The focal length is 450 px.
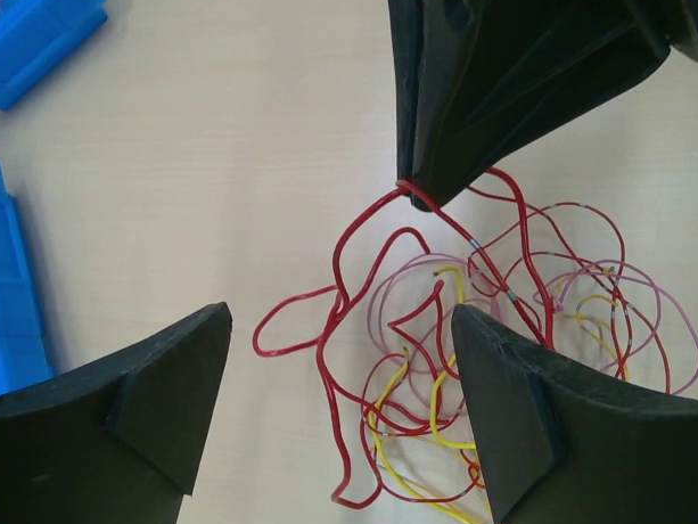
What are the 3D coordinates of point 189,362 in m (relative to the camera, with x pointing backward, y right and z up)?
(-0.118, -0.042, -0.027)

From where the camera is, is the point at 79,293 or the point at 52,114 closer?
the point at 79,293

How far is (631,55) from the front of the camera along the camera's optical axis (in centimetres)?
11.1

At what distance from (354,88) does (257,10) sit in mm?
111

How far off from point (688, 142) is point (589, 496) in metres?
0.26

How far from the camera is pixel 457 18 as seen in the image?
92 millimetres

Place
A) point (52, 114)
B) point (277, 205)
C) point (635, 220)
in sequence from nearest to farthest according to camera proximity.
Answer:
point (635, 220), point (277, 205), point (52, 114)

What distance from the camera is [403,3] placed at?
0.354ft

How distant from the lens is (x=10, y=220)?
33.6 centimetres

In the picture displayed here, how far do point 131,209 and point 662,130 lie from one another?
0.36 meters

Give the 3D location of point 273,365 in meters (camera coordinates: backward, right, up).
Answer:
(-0.286, -0.048, -0.066)

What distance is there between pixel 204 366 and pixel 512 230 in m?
0.20

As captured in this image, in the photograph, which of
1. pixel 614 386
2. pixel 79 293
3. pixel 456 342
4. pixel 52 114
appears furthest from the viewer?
pixel 52 114

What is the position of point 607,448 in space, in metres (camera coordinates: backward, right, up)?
(-0.059, 0.035, -0.025)

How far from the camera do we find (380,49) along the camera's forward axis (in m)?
0.31

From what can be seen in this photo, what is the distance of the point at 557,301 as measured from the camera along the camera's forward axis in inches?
9.76

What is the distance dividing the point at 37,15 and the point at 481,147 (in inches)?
14.67

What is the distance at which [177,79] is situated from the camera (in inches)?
13.88

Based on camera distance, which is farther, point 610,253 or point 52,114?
point 52,114

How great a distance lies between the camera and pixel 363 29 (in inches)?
12.48

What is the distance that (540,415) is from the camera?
8.1 centimetres

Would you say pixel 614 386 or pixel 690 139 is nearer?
pixel 614 386

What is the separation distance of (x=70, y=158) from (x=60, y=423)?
1.201 ft
